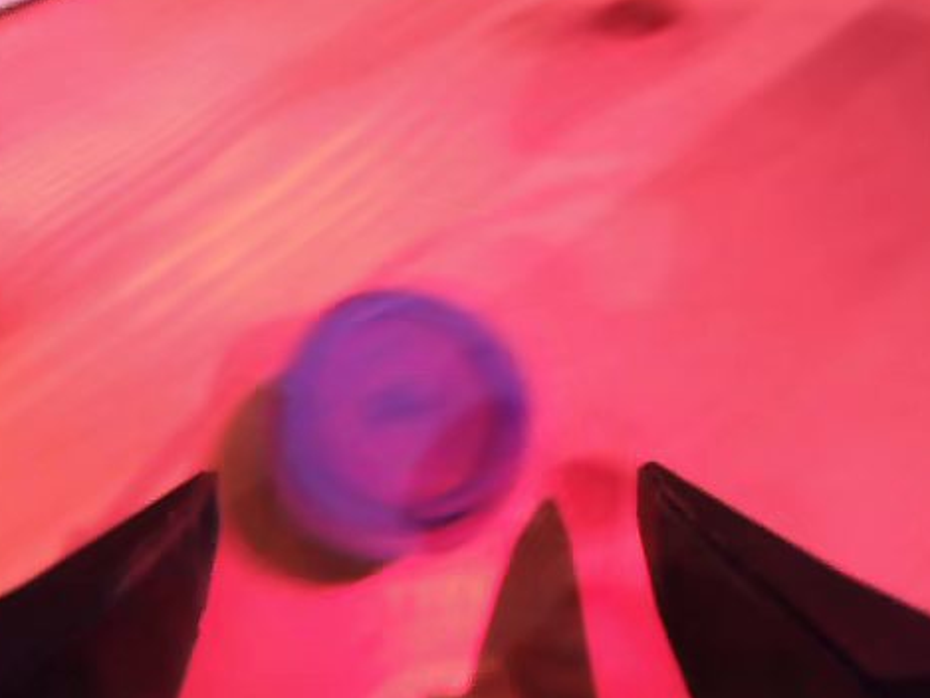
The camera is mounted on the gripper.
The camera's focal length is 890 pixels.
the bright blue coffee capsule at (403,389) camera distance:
0.115m.
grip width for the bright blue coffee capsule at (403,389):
0.031m.
